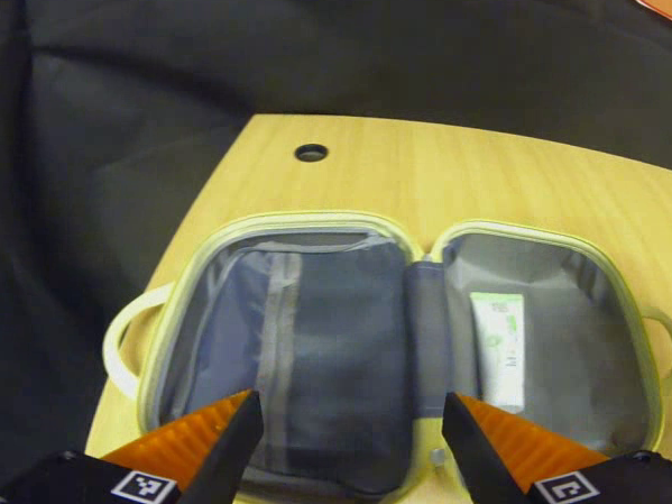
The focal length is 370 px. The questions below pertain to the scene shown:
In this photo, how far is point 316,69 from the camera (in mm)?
523

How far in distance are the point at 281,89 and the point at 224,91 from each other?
0.105m

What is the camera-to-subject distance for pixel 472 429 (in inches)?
4.22

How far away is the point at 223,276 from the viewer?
1.058 ft

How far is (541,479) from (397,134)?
2.005ft

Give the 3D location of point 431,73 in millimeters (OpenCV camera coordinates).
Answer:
(154, -333, 508)

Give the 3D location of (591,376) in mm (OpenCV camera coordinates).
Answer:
(251, 141, 269)

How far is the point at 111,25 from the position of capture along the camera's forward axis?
1.332 feet

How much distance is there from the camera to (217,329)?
29.3 centimetres

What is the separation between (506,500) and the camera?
6.5 centimetres

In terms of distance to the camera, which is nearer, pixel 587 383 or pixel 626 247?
pixel 587 383

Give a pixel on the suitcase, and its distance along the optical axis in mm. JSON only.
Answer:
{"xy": [286, 226], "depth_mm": 341}

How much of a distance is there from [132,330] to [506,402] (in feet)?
1.241

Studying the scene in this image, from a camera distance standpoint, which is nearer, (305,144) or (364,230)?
(364,230)

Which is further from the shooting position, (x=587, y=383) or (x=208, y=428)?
(x=587, y=383)

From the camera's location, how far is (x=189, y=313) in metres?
0.274

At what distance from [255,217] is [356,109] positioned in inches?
14.69

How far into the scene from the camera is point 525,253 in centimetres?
33.6
